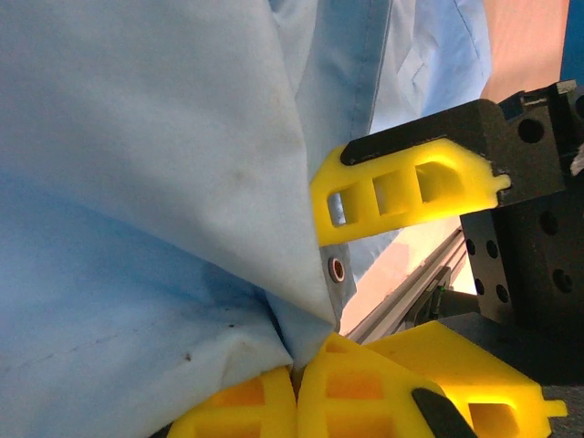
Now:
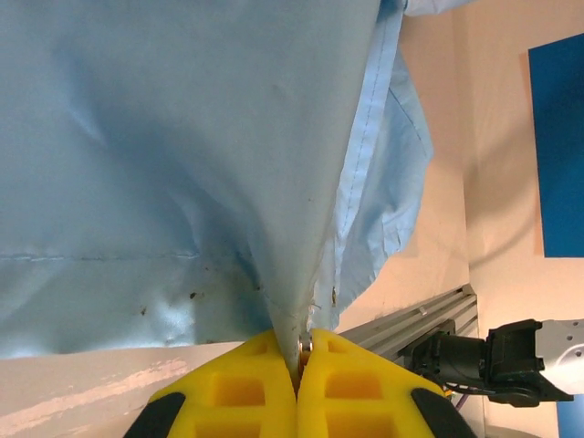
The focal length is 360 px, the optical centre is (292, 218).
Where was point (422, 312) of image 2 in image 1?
[424, 269]
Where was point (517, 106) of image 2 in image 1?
[548, 17]
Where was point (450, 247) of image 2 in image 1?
hidden
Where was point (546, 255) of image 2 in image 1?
hidden
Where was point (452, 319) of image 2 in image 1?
[448, 266]
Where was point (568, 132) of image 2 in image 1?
out of view
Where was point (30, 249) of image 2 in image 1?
out of view
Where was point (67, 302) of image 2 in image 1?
out of view
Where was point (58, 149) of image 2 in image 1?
out of view
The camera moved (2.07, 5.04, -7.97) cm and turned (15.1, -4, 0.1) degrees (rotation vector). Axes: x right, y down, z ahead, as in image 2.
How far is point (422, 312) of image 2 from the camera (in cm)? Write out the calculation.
In image 1: (424, 269)
Lens distortion: small
With the camera's turn undone = (424, 269) rotated by (-15.1, 4, -0.1) degrees = (465, 375)
Shift in y = 375 − 312 = 63 px
Pixels from centre = 375 − 218 = 157 px
Depth = (focal length × move down − pixels from centre × move ahead) ÷ shift = (360 × 5.04 − 157 × (-7.97)) ÷ 63 = (1814.4 − (-1251.29)) ÷ 63 = 3065.69 ÷ 63 = 48.7 cm
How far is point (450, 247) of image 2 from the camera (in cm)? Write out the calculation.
In image 1: hidden, so can't triangulate
Depth ≈ 61.1 cm
